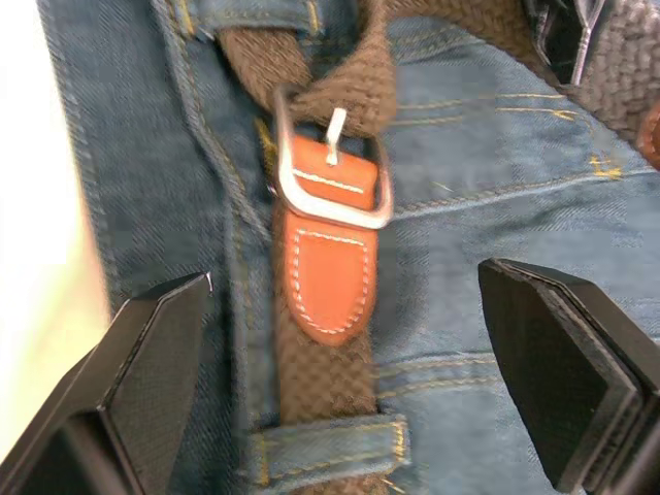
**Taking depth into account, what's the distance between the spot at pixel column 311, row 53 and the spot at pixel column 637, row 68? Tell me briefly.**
9.4 centimetres or so.

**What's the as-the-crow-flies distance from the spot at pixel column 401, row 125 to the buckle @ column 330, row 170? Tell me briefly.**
That's roughly 4.6 centimetres.

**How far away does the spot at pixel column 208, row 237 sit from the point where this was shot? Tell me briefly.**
Approximately 11.1 centimetres.

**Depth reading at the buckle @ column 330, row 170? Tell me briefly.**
Roughly 11.6 centimetres from the viewpoint.

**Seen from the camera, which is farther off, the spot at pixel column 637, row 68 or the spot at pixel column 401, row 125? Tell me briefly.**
I think the spot at pixel column 401, row 125.

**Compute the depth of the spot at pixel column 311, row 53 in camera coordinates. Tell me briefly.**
About 13.4 centimetres from the camera.

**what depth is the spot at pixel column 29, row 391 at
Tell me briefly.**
Roughly 10.1 centimetres from the viewpoint.

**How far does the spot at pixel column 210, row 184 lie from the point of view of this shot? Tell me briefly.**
The camera is 11.5 centimetres from the spot at pixel column 210, row 184.

